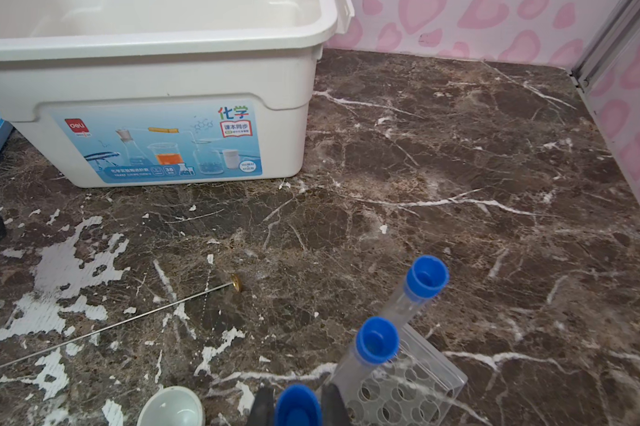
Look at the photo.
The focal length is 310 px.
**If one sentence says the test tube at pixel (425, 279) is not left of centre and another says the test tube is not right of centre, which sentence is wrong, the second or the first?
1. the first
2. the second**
2.

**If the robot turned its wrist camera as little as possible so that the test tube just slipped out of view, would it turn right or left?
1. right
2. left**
2.

